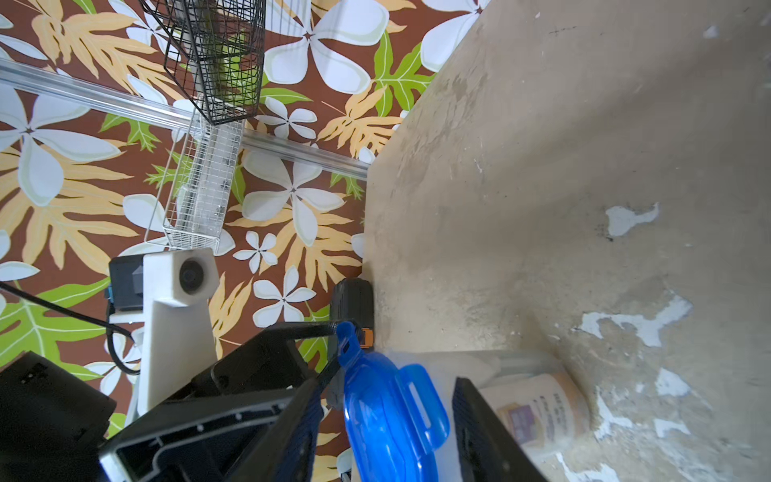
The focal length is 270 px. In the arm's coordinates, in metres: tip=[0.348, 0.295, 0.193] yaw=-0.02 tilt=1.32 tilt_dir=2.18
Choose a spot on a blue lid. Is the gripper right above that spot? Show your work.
Blue lid: pixel (394, 444)
Spot straight below the gripper: (666, 389)
Gap right in the picture ≈ -0.058 m
Gap up in the picture ≈ -0.026 m
Picture right, in the arm's axes = (cos(yaw), sin(yaw)) = (cos(-0.02), sin(-0.02)) = (1.000, -0.020)
Picture up, in the arm's axes = (-sin(yaw), cos(yaw)) = (0.020, 1.000)
Move = gap right × picture right + gap up × picture up = -0.058 × (1.000, -0.020) + (-0.026) × (0.020, 1.000) = (-0.059, -0.025) m
Target = tip + move = (0.348, 0.295) + (-0.059, -0.025) = (0.289, 0.270) m
Length of the move = √((-0.059)² + (-0.025)²) = 0.064 m
Lined up (within 0.02 m)? 0.064 ≥ 0.02, so no
